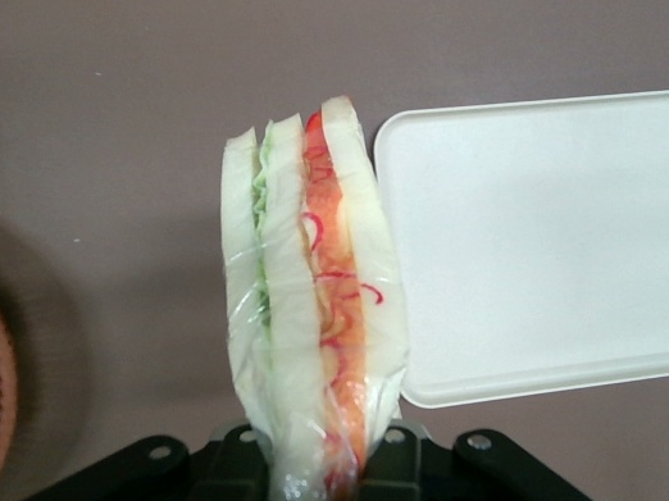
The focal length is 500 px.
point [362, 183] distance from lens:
14.6 centimetres
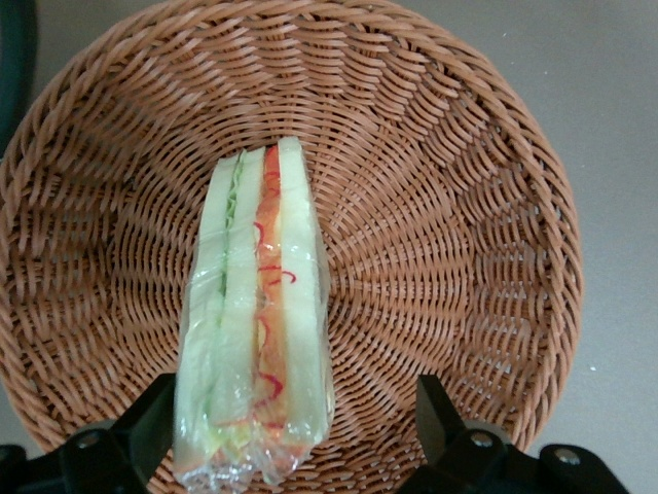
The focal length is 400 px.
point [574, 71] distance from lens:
23.5 centimetres
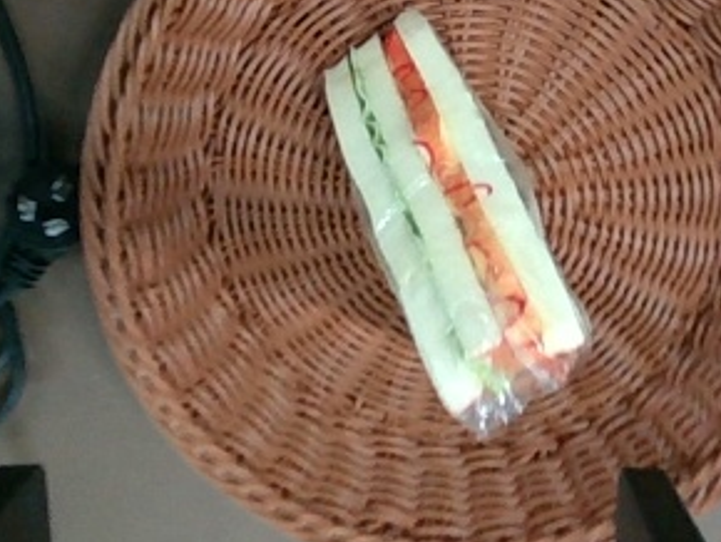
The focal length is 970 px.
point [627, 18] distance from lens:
36.6 centimetres
